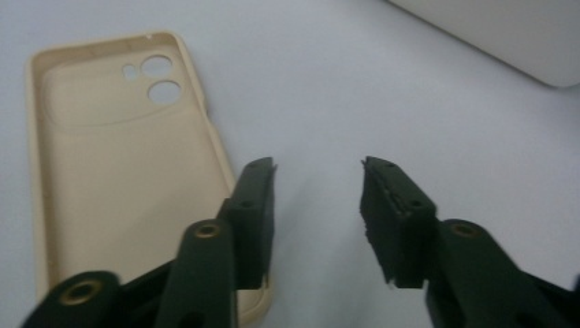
Quick check: how far is point (256,63) from point (275,265), in cm? Answer: around 12.3 centimetres
Please tell me the depth of point (207,118) as seen from the camera. Measure in cm. Answer: around 16.1 centimetres
What is the depth value of point (275,265), in cm? Answer: around 13.1 centimetres
